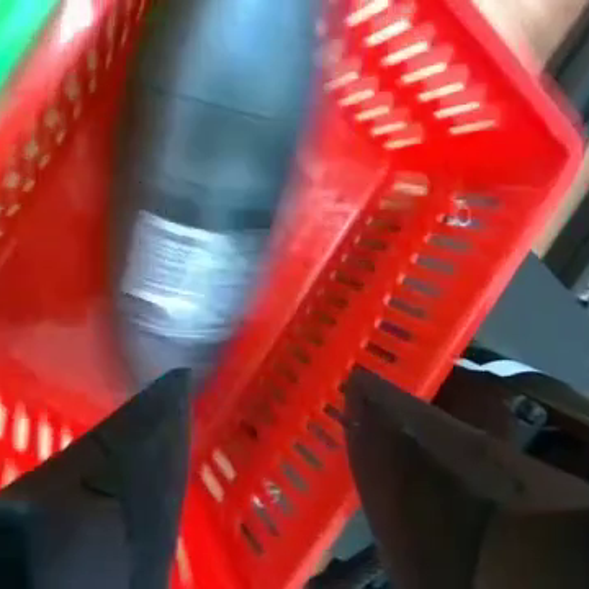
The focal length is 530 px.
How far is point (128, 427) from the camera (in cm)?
7.6
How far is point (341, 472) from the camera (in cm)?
14.3
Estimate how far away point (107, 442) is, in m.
0.072
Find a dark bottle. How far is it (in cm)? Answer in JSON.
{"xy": [215, 115], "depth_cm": 11.1}
